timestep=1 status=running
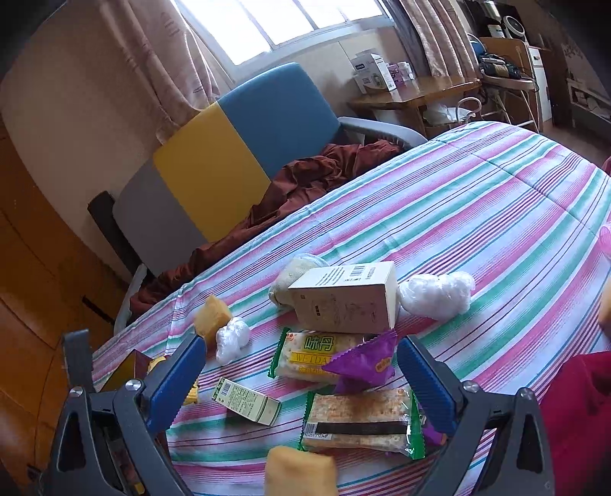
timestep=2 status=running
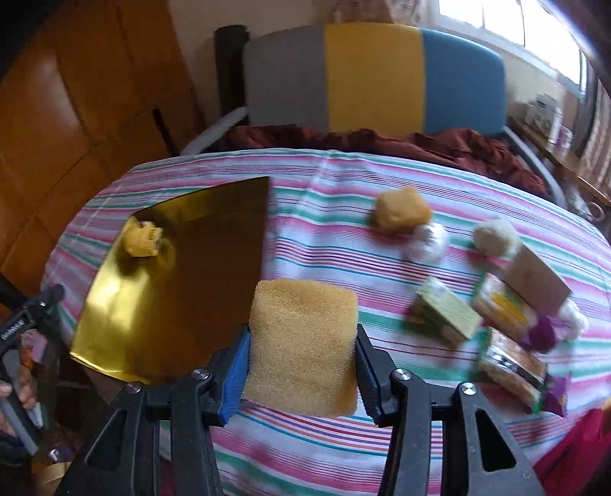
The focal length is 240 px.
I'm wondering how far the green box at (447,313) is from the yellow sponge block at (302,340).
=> approximately 6.3 inches
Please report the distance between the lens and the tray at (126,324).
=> approximately 10.2 inches
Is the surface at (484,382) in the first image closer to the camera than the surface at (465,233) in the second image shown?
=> yes
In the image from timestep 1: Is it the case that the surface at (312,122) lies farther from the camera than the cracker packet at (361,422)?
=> yes
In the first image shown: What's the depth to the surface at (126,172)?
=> approximately 37.8 inches
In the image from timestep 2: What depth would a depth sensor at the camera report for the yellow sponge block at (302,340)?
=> approximately 3.9 inches
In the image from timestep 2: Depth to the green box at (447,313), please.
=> approximately 7.2 inches
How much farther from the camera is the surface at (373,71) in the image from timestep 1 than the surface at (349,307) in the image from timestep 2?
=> 26.7 inches
